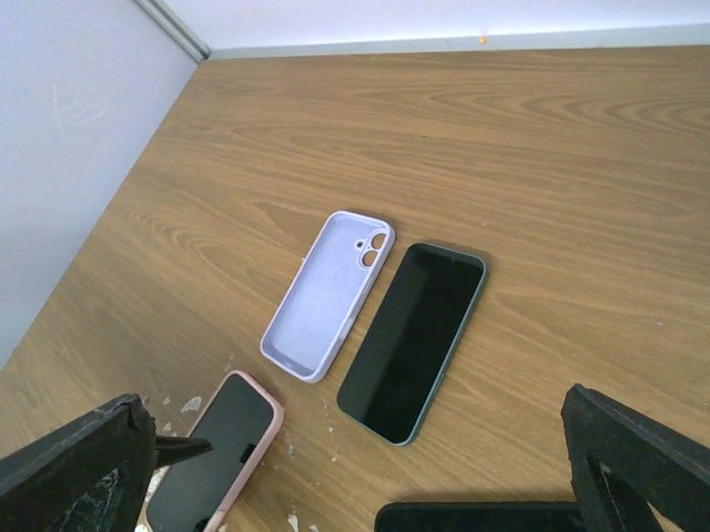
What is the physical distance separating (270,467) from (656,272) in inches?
12.23

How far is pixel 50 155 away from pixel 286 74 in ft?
1.33

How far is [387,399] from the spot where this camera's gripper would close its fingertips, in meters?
0.23

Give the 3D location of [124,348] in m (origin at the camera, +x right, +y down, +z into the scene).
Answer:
(-0.276, 0.096, 0.513)

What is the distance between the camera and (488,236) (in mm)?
333

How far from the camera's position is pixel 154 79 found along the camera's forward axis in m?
0.75

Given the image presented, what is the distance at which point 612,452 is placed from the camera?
0.08m

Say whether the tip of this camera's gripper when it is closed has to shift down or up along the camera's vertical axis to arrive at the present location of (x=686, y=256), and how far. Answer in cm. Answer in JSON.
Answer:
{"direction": "up", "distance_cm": 4.0}

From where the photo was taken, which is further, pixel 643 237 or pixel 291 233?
pixel 291 233

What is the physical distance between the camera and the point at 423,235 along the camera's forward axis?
0.36 m

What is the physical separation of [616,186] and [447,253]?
0.12m

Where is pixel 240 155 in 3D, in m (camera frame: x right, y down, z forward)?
(-0.150, -0.144, 0.556)

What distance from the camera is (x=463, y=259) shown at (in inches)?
12.81

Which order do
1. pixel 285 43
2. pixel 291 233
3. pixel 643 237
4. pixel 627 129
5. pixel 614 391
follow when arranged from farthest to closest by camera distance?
pixel 285 43
pixel 291 233
pixel 627 129
pixel 643 237
pixel 614 391

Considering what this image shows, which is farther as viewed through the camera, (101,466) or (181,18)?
(181,18)

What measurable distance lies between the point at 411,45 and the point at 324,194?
0.674 feet

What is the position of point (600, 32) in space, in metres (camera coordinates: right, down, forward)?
(0.209, -0.201, 0.367)

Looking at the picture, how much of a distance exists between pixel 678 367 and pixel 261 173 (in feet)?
1.44

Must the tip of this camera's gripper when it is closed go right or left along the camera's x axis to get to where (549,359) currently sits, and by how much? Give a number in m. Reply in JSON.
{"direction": "right", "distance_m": 0.123}

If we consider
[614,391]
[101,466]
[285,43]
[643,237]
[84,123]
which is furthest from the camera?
[84,123]

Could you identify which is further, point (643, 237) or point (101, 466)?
point (643, 237)

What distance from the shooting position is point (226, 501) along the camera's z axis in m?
0.34

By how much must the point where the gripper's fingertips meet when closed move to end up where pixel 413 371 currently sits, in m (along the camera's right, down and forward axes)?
(0.040, 0.042, 0.216)

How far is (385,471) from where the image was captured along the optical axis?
300 mm

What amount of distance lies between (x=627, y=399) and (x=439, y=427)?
0.375 feet

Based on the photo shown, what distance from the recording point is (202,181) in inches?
22.78

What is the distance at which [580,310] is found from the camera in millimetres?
279
